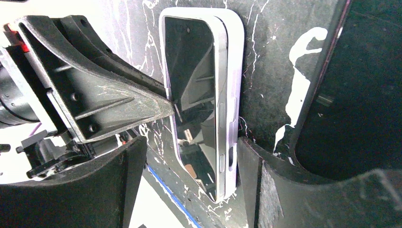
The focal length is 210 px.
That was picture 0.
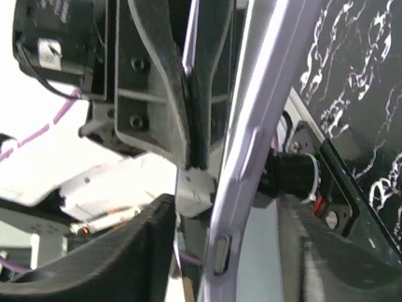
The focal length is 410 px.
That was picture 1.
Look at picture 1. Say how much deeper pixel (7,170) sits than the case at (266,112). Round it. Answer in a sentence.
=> It's 36 cm farther away.
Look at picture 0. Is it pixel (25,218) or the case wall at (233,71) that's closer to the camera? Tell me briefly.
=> Looks like pixel (25,218).
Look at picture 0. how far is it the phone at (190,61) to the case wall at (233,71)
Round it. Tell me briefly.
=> Best guess: 3 cm.
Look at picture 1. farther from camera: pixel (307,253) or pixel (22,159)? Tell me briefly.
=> Farther: pixel (22,159)
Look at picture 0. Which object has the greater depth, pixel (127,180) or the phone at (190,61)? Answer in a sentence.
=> The more distant is the phone at (190,61).
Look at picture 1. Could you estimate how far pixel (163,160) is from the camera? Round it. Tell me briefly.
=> Roughly 50 cm from the viewpoint.
